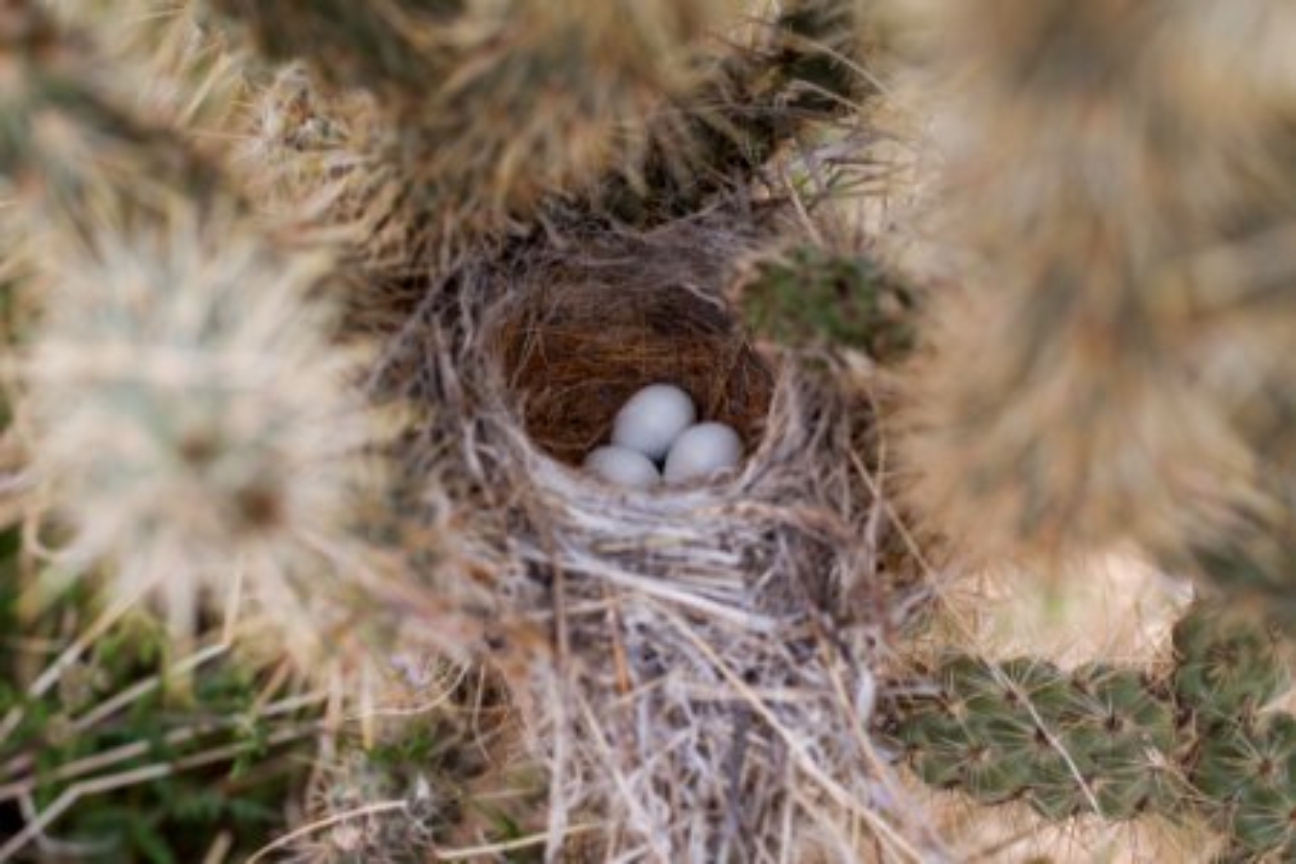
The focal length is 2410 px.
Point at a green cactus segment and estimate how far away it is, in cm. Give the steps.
Location: (830, 303)
Edges: (744, 286), (914, 321)
Span in the image = √((914 - 744)² + (321 - 286)²) = 174 px
Actual span ≈ 3.2 cm
Distance from the camera = focal length · actual span / span in the image = 2410 · 3.2 / 174 = 44.3 cm
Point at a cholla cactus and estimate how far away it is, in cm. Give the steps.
Location: (194, 410)
Edges: (133, 231), (295, 637)
Span in the image = √((295 - 133)² + (637 - 231)²) = 437 px
Actual span ≈ 6.7 cm
Distance from the camera = focal length · actual span / span in the image = 2410 · 6.7 / 437 = 36.9 cm
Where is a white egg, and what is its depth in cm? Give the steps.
Location: (655, 419)
Edges: (614, 442), (686, 396)
Span in the image = √((686 - 614)² + (442 - 396)²) = 85 px
Actual span ≈ 1.9 cm
Distance from the camera = focal length · actual span / span in the image = 2410 · 1.9 / 85 = 53.9 cm
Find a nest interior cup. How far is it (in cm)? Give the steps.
Location: (623, 358)
Edges: (499, 355), (770, 364)
Span in the image = √((770 - 499)² + (364 - 355)²) = 271 px
Actual span ≈ 6.2 cm
Distance from the camera = focal length · actual span / span in the image = 2410 · 6.2 / 271 = 55.1 cm
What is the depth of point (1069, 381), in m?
0.355
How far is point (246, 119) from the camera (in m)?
0.481
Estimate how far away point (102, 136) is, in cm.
37.2
